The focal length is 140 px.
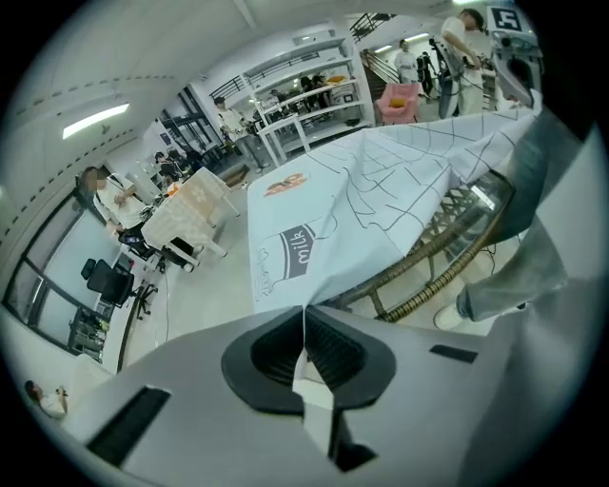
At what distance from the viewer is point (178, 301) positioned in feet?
4.24

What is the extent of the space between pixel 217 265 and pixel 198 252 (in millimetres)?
635

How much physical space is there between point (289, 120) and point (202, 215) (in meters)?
1.55

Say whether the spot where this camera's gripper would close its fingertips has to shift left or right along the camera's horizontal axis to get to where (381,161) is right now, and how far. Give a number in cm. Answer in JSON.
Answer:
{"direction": "right", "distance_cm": 20.8}

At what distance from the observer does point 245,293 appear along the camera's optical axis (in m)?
1.07

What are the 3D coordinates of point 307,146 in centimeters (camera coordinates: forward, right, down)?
(178.6, 7.4, -128.5)

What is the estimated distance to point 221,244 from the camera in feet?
5.32

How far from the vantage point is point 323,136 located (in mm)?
2363

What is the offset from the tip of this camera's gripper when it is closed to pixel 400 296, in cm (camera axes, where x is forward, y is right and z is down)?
(54.0, 51.5, 25.8)

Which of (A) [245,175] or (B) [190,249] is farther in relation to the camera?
(A) [245,175]

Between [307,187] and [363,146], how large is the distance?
268mm

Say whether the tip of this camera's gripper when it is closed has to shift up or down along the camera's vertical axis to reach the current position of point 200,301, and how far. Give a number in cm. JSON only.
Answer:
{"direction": "down", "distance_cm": 56.9}

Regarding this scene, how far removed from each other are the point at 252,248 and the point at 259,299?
0.357 feet

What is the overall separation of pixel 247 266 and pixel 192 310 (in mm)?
766

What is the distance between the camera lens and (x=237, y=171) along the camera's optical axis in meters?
2.99

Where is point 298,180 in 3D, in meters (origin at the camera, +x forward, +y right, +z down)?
(0.410, -0.012, -0.174)

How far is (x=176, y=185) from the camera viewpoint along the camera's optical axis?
107.3 cm

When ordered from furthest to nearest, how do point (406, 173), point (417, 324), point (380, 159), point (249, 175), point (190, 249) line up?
1. point (249, 175)
2. point (190, 249)
3. point (417, 324)
4. point (380, 159)
5. point (406, 173)

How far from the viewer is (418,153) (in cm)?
30.3

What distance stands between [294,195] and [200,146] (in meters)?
6.90

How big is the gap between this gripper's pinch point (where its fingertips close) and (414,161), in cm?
42.1

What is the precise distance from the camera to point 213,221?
7.043 feet

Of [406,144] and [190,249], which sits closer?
[406,144]

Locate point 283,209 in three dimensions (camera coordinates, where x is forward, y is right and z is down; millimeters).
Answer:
(341, -47, -70)

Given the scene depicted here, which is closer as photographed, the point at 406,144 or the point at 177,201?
the point at 406,144

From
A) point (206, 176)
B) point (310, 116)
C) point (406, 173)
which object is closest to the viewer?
point (406, 173)

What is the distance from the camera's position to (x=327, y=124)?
9.179 ft
